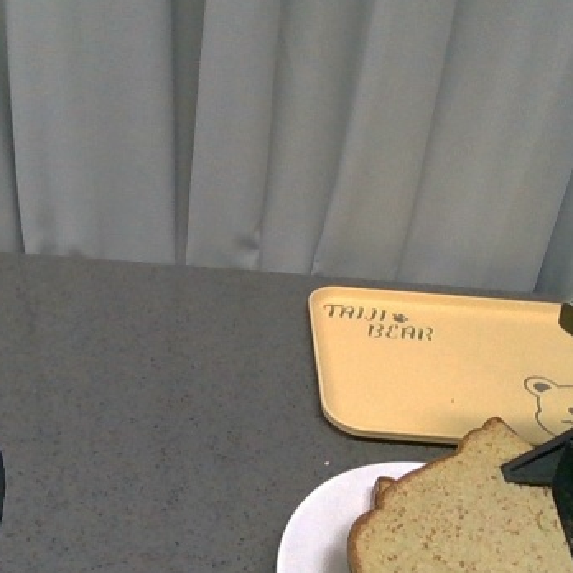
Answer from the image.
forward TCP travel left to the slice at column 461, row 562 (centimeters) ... 16
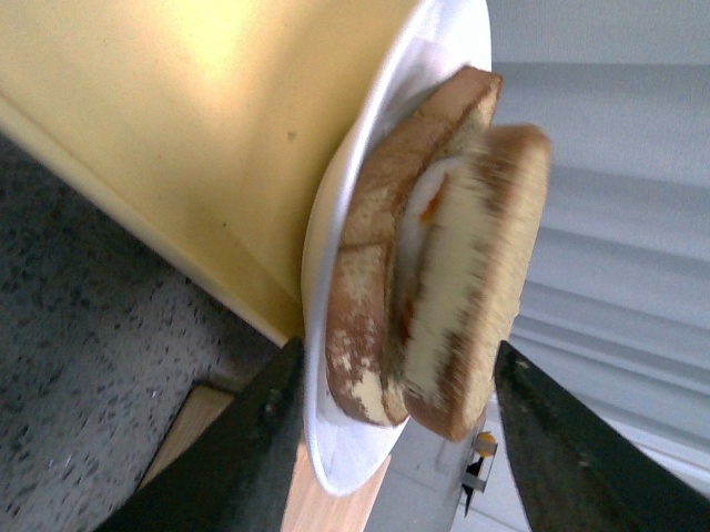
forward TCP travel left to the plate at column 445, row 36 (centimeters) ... 10
